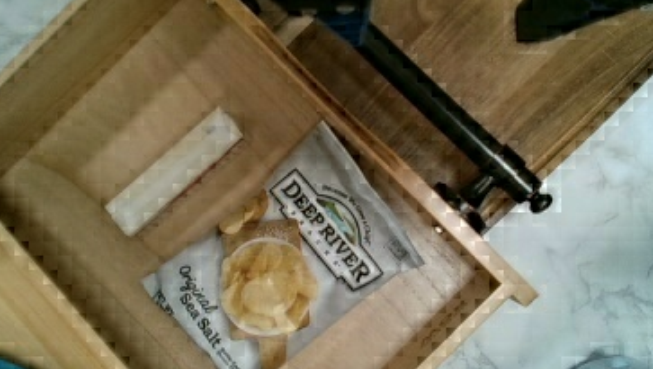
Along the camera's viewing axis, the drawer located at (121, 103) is 462 mm out.
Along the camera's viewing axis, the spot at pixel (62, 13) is 387 mm out.
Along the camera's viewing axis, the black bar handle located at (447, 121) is 381 mm out.
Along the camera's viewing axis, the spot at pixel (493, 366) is 447 mm out.
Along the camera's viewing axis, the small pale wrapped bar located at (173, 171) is 419 mm out.
